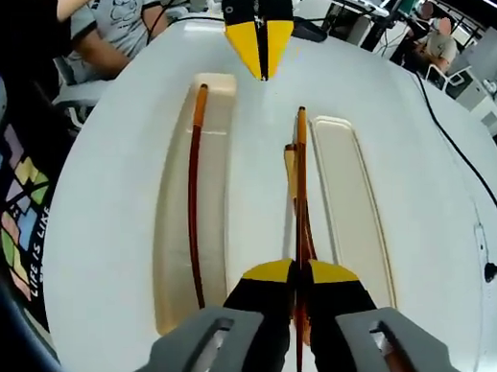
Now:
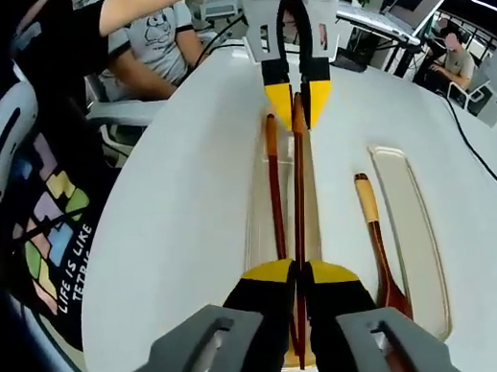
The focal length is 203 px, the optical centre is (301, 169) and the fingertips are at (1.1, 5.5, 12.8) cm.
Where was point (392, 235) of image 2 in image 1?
[324, 213]
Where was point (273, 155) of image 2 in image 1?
[198, 126]
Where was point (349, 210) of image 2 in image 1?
[276, 187]
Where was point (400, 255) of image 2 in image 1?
[332, 235]
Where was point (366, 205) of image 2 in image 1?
[292, 179]
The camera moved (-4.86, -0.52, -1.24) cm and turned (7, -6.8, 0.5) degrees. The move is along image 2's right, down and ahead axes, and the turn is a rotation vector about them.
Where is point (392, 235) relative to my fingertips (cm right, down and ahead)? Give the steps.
Same point in image 1: (324, 213)
Lens distortion: too large to triangulate
Depth ≈ 17.6 cm
Right of the camera ≈ 8.9 cm
Down from the camera ≈ 6.5 cm
Offset = (right, down, depth) − fingertips = (8.9, 6.5, 17.6) − (1.1, 5.5, 12.8) = (7.8, 1.0, 4.8) cm
Would closing now pinch that exact spot? no
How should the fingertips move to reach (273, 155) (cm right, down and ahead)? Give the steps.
Same point in image 1: (198, 126)
Lens distortion: too large to triangulate
Depth ≈ 19.6 cm
Right of the camera = (x − centre x) × depth ÷ focal length = (273 − 301) × 19.6 ÷ 203 = -2.7 cm
Down from the camera = (y − centre y) × depth ÷ focal length = (155 − 169) × 19.6 ÷ 203 = -1.4 cm
Offset = (right, down, depth) − fingertips = (-2.7, -1.4, 19.6) − (1.1, 5.5, 12.8) = (-3.8, -6.9, 6.8) cm
Would closing now pinch that exact spot? no
